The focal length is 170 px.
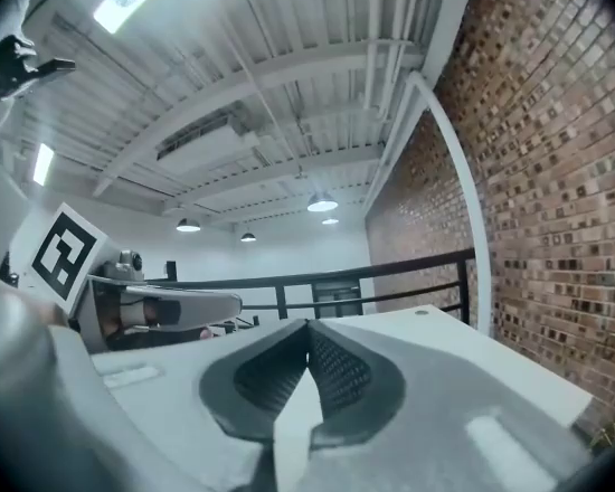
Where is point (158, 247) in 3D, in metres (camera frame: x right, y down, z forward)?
(-3.691, 0.097, 3.418)

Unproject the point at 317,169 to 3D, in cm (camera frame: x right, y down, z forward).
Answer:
(17.0, -136.6, 284.6)

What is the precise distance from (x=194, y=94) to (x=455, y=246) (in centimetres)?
309.0

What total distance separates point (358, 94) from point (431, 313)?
7.678 feet

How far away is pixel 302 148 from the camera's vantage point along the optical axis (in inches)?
104.16

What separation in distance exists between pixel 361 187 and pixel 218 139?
3875 mm

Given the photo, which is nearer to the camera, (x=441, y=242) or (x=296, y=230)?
(x=441, y=242)

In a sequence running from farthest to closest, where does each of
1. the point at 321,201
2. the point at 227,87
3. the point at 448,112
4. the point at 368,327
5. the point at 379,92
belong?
the point at 321,201, the point at 379,92, the point at 227,87, the point at 448,112, the point at 368,327

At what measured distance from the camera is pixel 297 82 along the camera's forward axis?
1.400 metres

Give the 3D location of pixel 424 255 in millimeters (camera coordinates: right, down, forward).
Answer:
(1530, 143, 1974)

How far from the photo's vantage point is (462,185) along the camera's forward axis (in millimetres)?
891

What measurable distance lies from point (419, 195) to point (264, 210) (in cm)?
383.7

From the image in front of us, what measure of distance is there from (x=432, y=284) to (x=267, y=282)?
6.367 feet

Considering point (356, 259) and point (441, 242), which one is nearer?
point (441, 242)

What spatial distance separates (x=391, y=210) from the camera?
2.976m

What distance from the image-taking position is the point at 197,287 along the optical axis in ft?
4.597

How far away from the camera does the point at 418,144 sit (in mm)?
1534

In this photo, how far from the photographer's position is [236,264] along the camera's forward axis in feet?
16.681

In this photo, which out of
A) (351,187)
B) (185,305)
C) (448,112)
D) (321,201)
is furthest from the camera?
(351,187)

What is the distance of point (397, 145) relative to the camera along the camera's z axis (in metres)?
2.037

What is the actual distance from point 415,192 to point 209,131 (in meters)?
2.687

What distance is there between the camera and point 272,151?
263.7 cm

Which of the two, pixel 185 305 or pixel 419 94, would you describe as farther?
pixel 419 94
